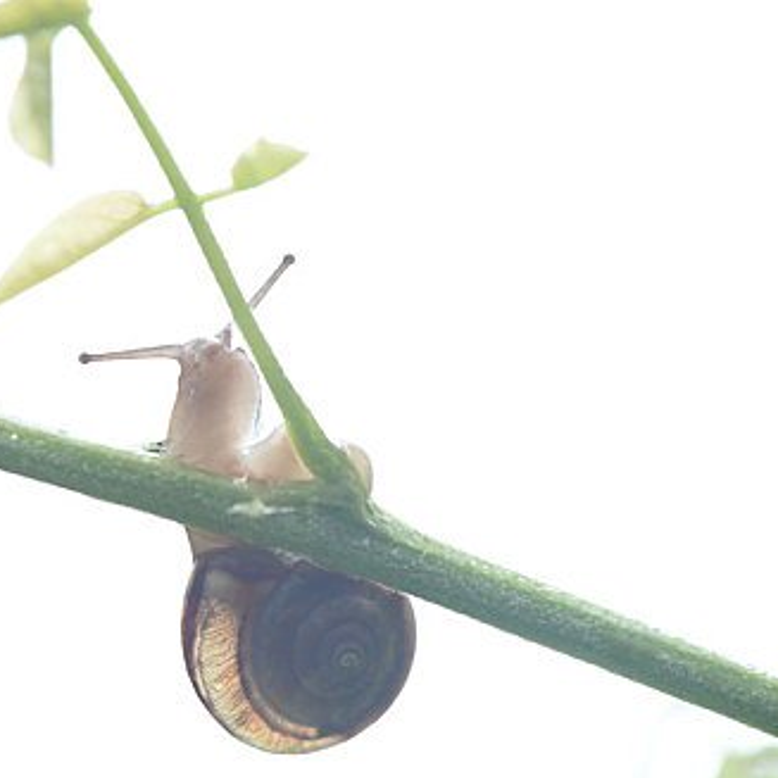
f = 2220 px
1. What's the as-the-crow-flies distance from the green leaf located at [70, 241] to the green stem located at [227, 284]?
About 1.3 cm
